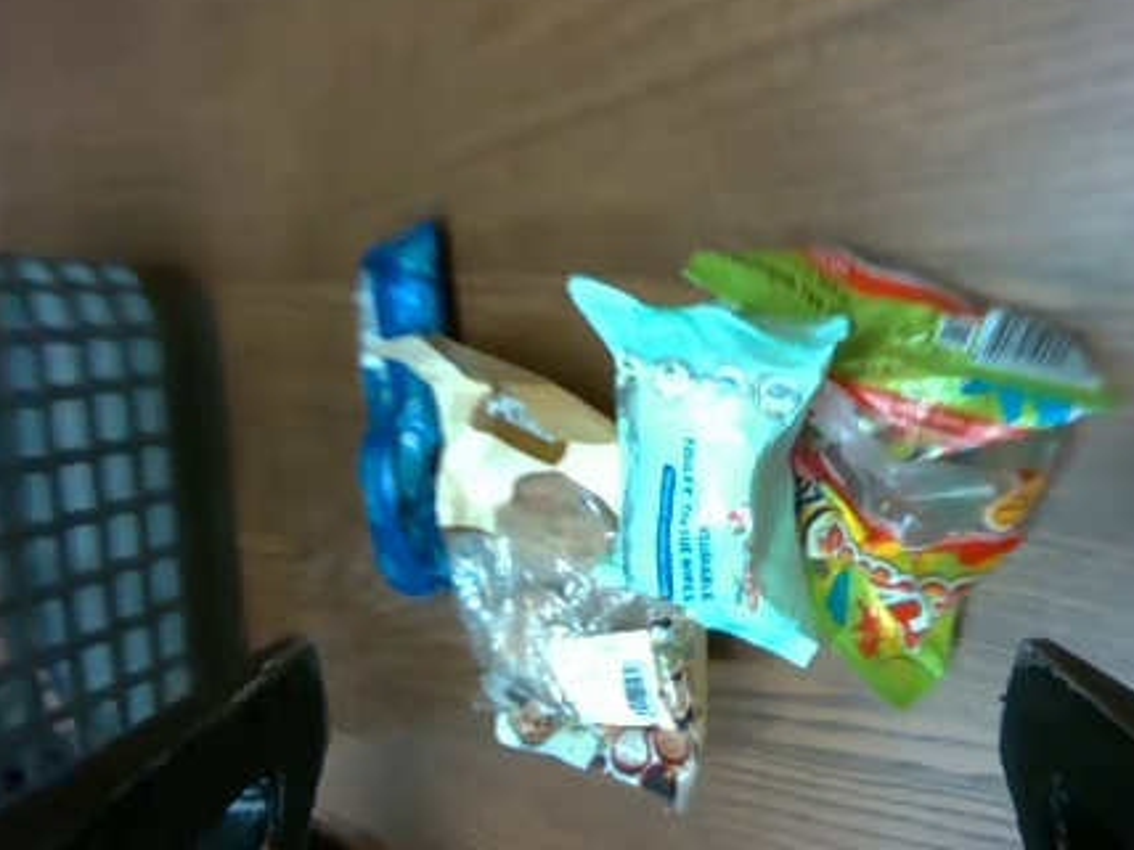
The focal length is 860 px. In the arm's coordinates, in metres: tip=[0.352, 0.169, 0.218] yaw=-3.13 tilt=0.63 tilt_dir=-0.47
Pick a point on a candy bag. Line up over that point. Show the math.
Candy bag: pixel (960, 369)
Spot straight below the gripper: (1011, 408)
Gap right in the image ≈ -0.016 m
Gap up in the image ≈ 0.010 m
Image right, in the arm's axes = (cos(yaw), sin(yaw)) = (cos(-3.13), sin(-3.13)) = (-1.000, -0.012)
Image up, in the arm's axes = (-sin(yaw), cos(yaw)) = (0.012, -1.000)
Move = gap right × image right + gap up × image up = -0.016 × (-1.000, -0.012) + 0.010 × (0.012, -1.000) = (0.016, -0.010) m
Goal = tip + move = (0.352, 0.169) + (0.016, -0.010) = (0.368, 0.159) m
Distance to move = √(0.016² + (-0.010)²) = 0.019 m
Lined up already (within 0.02 m)? 0.019 < 0.02, so yes
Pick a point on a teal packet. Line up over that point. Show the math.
Teal packet: pixel (716, 374)
Spot straight below the gripper: (1011, 408)
Gap right in the image ≈ -0.072 m
Gap up in the image ≈ 0.010 m
Image right, in the arm's axes = (cos(yaw), sin(yaw)) = (cos(-3.13), sin(-3.13)) = (-1.000, -0.012)
Image up, in the arm's axes = (-sin(yaw), cos(yaw)) = (0.012, -1.000)
Move = gap right × image right + gap up × image up = -0.072 × (-1.000, -0.012) + 0.010 × (0.012, -1.000) = (0.072, -0.009) m
Goal = tip + move = (0.352, 0.169) + (0.072, -0.009) = (0.424, 0.160) m
Distance to move = √(0.072² + (-0.009)²) = 0.073 m
Lined up already (within 0.02 m)? 0.073 ≥ 0.02, so no
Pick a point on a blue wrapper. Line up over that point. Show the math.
Blue wrapper: pixel (398, 279)
Spot straight below the gripper: (1011, 408)
Gap right in the image ≈ -0.287 m
Gap up in the image ≈ 0.028 m
Image right, in the arm's axes = (cos(yaw), sin(yaw)) = (cos(-3.13), sin(-3.13)) = (-1.000, -0.012)
Image up, in the arm's axes = (-sin(yaw), cos(yaw)) = (0.012, -1.000)
Move = gap right × image right + gap up × image up = -0.287 × (-1.000, -0.012) + 0.028 × (0.012, -1.000) = (0.287, -0.025) m
Goal = tip + move = (0.352, 0.169) + (0.287, -0.025) = (0.639, 0.144) m
Distance to move = √(0.287² + (-0.025)²) = 0.288 m
Lined up already (within 0.02 m)? 0.288 ≥ 0.02, so no
